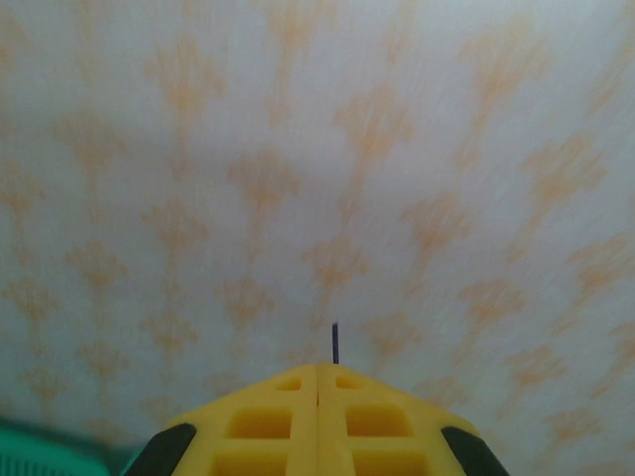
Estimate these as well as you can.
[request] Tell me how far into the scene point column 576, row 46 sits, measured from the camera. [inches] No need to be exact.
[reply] Maybe 10 in.
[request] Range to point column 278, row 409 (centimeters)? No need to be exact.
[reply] I'd say 7 cm.
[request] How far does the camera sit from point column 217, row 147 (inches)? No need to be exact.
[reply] Close to 12 in.
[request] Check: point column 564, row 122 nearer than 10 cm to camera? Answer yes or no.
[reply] No
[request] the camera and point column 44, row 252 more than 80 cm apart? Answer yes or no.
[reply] No
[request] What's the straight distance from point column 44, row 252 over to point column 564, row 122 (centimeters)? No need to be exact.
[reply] ~45 cm
